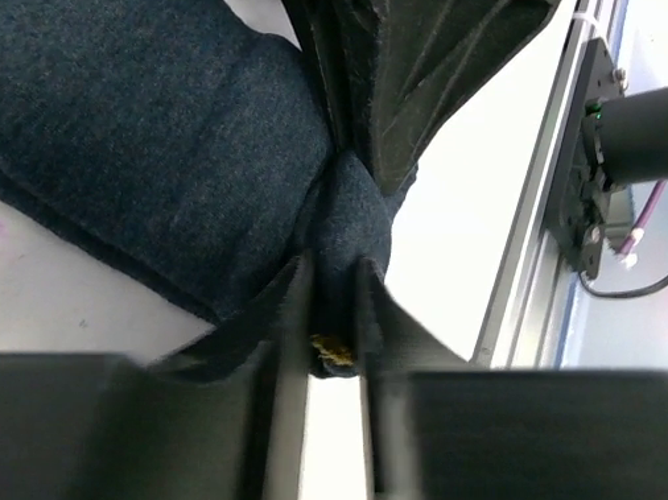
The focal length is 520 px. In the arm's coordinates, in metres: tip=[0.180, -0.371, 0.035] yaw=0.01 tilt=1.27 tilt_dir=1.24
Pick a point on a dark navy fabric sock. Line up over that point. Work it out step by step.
Dark navy fabric sock: at (110, 99)
Going straight down, the gripper lands at: (335, 266)
Error right in the image ≈ -0.062 m
Error up in the image ≈ 0.036 m
Image right, in the arm's axes = (cos(yaw), sin(yaw)) = (cos(0.01), sin(0.01)) = (1.000, 0.010)
Image up, in the arm's axes = (-sin(yaw), cos(yaw)) = (-0.010, 1.000)
Move = error right × image right + error up × image up = -0.062 × (1.000, 0.010) + 0.036 × (-0.010, 1.000) = (-0.062, 0.035) m
Goal = tip + move = (0.180, -0.371) + (-0.062, 0.035) = (0.118, -0.336) m
Distance to move = √((-0.062)² + 0.035²) = 0.071 m
Lined up to begin with (within 0.02 m)? 0.071 ≥ 0.02, so no
